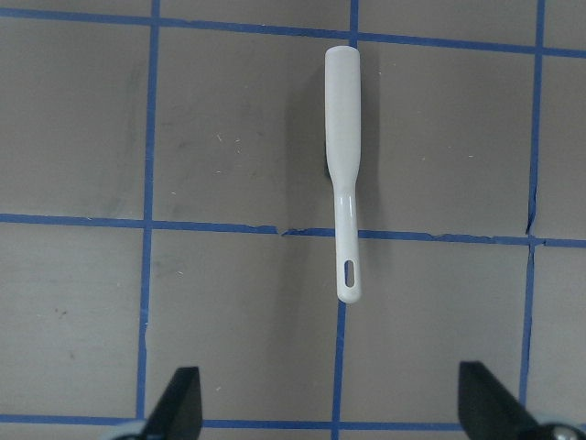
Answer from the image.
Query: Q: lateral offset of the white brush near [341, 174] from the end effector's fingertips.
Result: Right: 0.036 meters
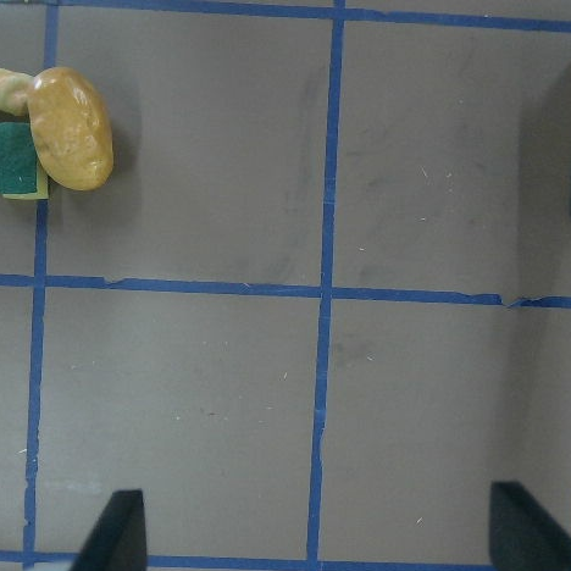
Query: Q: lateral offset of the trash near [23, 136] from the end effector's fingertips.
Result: Left: 0.212 meters
